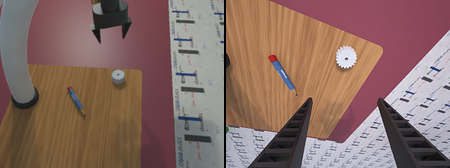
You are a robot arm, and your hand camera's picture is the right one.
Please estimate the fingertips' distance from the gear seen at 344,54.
14.9cm

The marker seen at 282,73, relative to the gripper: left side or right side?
left

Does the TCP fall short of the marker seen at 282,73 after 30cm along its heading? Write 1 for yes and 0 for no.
0

